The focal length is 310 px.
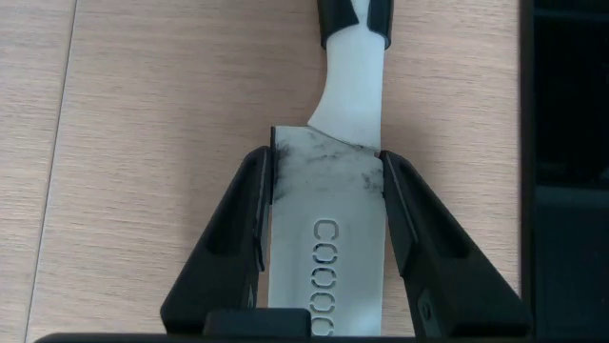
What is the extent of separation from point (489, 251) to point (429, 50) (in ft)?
0.277

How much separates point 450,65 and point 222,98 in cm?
9.6

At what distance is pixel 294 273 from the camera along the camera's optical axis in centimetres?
11.6

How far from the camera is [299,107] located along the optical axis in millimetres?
127

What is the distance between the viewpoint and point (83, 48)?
130 mm

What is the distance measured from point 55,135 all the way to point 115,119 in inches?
0.99

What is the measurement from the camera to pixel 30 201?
123 millimetres

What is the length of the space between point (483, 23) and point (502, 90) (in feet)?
0.099

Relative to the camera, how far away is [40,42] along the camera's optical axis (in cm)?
13.1

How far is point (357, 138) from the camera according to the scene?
119 millimetres

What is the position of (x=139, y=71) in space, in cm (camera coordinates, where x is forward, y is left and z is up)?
(12.9, 6.8, 4.1)

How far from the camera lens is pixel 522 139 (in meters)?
0.126

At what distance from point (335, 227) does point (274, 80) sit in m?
0.064

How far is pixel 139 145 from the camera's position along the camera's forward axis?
0.126 meters

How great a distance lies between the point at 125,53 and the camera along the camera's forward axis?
0.130m

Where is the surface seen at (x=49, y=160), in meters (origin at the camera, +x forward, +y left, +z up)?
(0.125, 0.103, 0.004)

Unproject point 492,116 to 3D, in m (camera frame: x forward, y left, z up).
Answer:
(0.127, -0.078, 0.022)

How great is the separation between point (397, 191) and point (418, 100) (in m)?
0.045
